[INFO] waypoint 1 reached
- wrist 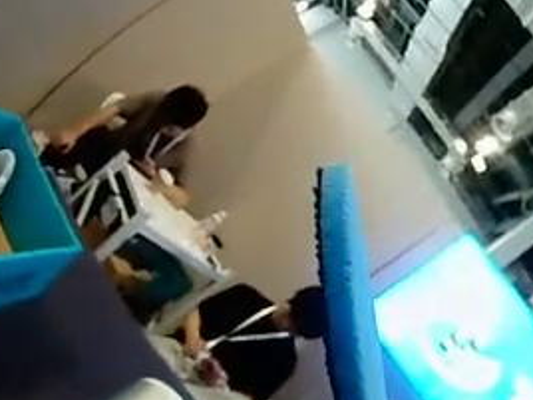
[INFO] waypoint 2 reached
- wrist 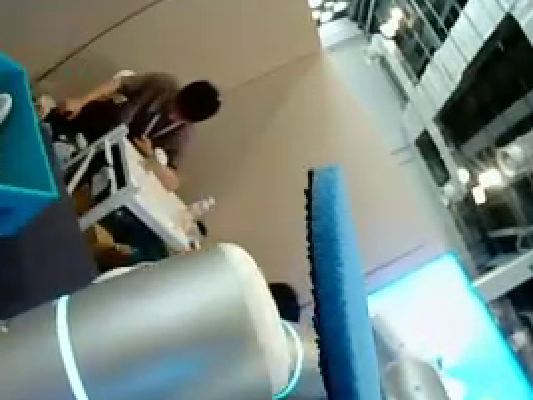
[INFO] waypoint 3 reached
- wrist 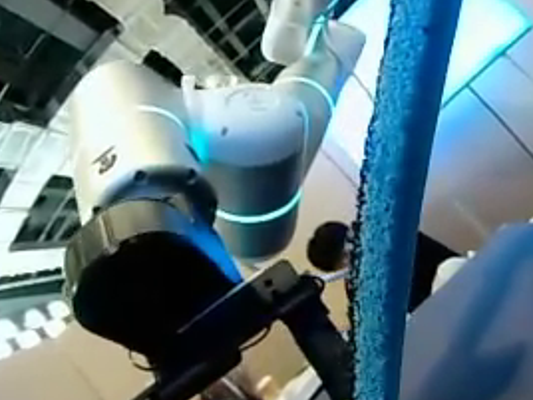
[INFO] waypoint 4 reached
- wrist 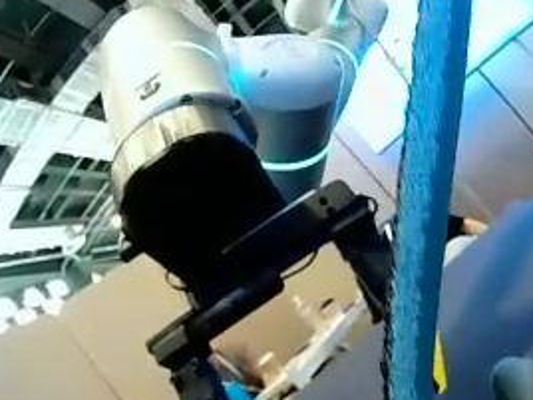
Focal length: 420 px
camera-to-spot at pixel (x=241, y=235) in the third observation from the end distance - 2.27 metres.
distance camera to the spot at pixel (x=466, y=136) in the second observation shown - 7.44 metres.
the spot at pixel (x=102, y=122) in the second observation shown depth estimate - 2.05 metres.
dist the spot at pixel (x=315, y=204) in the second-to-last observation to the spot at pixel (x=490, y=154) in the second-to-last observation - 0.99 metres.
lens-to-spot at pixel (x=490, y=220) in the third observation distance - 1.82 metres.
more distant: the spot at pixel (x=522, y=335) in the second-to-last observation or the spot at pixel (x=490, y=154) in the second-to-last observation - The spot at pixel (x=490, y=154) in the second-to-last observation.
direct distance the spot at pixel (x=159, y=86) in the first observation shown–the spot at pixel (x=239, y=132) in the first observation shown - 0.57 metres.
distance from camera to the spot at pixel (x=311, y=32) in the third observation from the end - 2.51 metres.
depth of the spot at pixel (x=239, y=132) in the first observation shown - 2.45 metres.
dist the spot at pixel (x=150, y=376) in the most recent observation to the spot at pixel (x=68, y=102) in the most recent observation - 4.32 metres.
